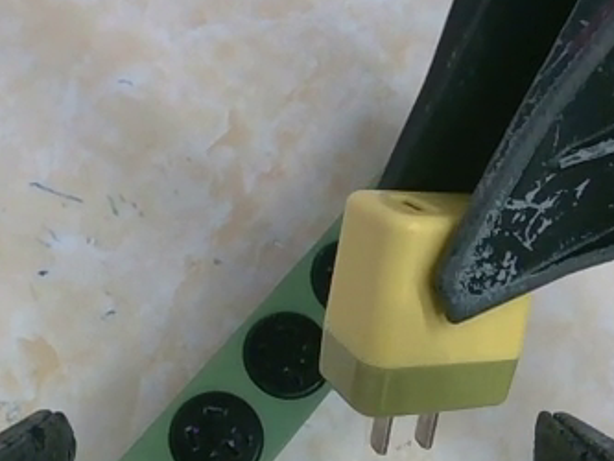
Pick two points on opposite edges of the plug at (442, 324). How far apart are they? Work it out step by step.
Physical size: about 4.4 cm
Endpoints: (325, 314), (524, 332)
Size in the image = sqrt((524 - 325)^2 + (332 - 314)^2) = 200 px
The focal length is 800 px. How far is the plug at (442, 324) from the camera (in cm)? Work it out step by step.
Distance from the camera = focal length * physical size / size in the image = 800 * 4.4 / 200 = 17.6 cm
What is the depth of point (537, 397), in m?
0.374
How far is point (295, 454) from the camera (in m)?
0.346
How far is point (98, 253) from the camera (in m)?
0.356
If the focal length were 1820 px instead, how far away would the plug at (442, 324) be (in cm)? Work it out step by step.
Distance from the camera = focal length * physical size / size in the image = 1820 * 4.4 / 200 = 40.0 cm
